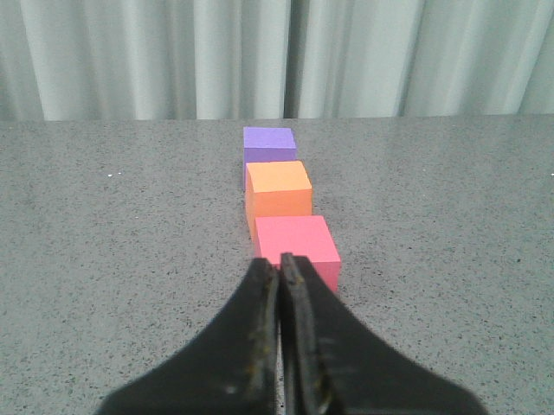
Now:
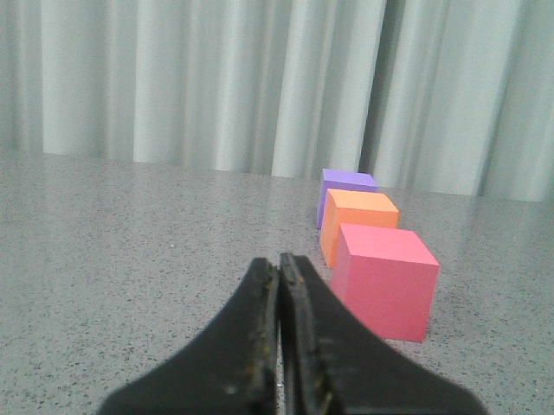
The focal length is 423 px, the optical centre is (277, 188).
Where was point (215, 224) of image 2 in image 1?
[142, 203]
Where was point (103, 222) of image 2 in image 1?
[24, 221]
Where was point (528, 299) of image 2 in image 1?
[426, 247]
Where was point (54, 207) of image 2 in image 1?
out of view
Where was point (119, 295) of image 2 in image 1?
[54, 317]
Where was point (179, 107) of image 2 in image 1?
[83, 56]
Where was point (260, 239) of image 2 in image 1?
[188, 215]
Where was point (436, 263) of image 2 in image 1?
[338, 259]
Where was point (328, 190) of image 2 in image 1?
[247, 165]
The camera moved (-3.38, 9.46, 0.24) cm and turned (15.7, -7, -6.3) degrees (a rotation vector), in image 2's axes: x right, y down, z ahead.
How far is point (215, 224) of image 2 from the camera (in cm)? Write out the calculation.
Same point in image 1: (142, 203)
Lens distortion: small
Without the rotation = (142, 203) rotated by (-15.7, 7, 6.3) degrees = (185, 308)
Parallax in y = 308 - 224 = 84 px
Pixels from centre = 308 - 188 = 120 px
Depth = (focal length * move down - pixels from centre * move ahead) / parallax = (423 * 9.46 - 120 * 0.24) / 84 = (4001.58 - 28.8) / 84 = 3972.78 / 84 = 47.3 cm
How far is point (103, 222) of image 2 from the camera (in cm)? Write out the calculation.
Same point in image 1: (24, 221)
Lens distortion: small
Without the rotation = (24, 221) rotated by (-15.7, 7, 6.3) degrees = (71, 311)
Parallax in y = 311 - 222 = 89 px
Pixels from centre = 311 - 188 = 123 px
Depth = (focal length * move down - pixels from centre * move ahead) / parallax = (423 * 9.46 - 123 * 0.24) / 89 = (4001.58 - 29.52) / 89 = 3972.06 / 89 = 44.6 cm
